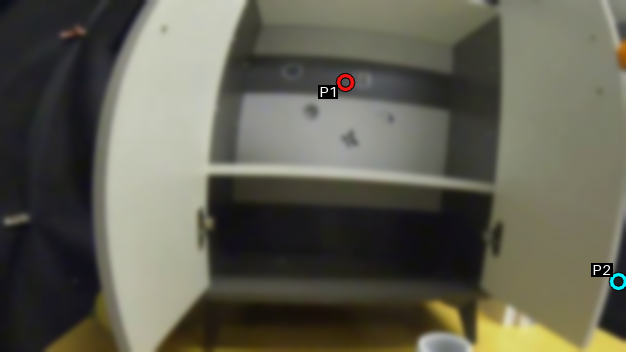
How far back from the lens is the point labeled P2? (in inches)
The camera is 29.7 in from the point labeled P2.

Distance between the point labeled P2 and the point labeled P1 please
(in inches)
Estimated: 48.0 in.

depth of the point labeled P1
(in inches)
The depth is 31.7 in.

